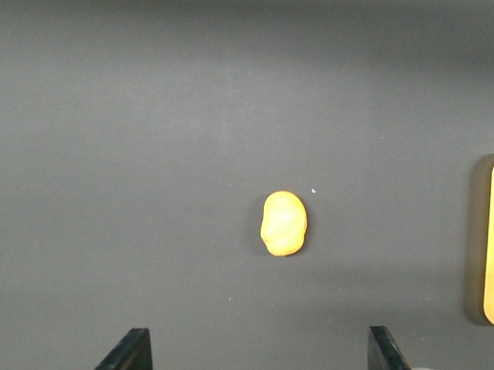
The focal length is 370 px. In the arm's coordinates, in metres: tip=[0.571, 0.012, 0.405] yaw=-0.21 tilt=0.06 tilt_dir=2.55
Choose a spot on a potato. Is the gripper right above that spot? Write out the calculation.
Potato: at (283, 223)
Where the gripper would land: (291, 238)
Error right in the image ≈ -0.010 m
Error up in the image ≈ 0.020 m
Image right, in the arm's axes = (cos(yaw), sin(yaw)) = (cos(-0.21), sin(-0.21)) = (0.978, -0.208)
Image up, in the arm's axes = (-sin(yaw), cos(yaw)) = (0.208, 0.978)
Move = error right × image right + error up × image up = -0.010 × (0.978, -0.208) + 0.020 × (0.208, 0.978) = (-0.006, 0.022) m
Target = tip + move = (0.571, 0.012) + (-0.006, 0.022) = (0.565, 0.034) m
Distance to move = √((-0.006)² + 0.022²) = 0.023 m
Lined up (within 0.02 m)? 0.023 ≥ 0.02, so no
